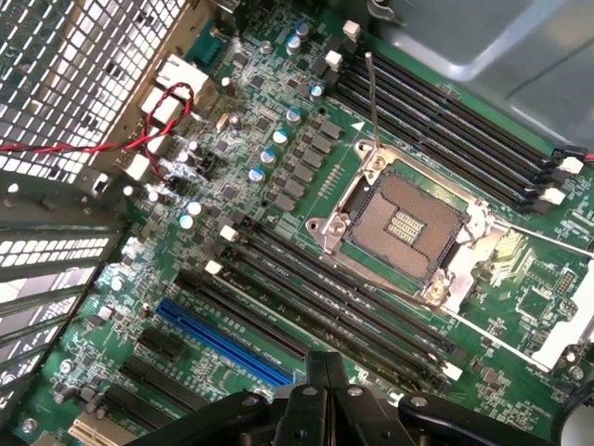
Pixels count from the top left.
Q: Estimate the camera's range to the empty CPU socket near column 404, row 224. Measure in m. No need to be exact.
A: ~0.22 metres.
Q: Need to know the nearer one: the point at column 32, row 217 or the point at column 215, row 365.
A: The point at column 32, row 217.
Q: What is the true 3D distance from the empty CPU socket near column 404, row 224 to the point at column 215, row 365, in m? No need to be exact.
A: ~0.14 metres.
Q: I'm trying to tell which is farther from the camera, the point at column 96, row 121 or the point at column 550, row 198.
A: The point at column 550, row 198.
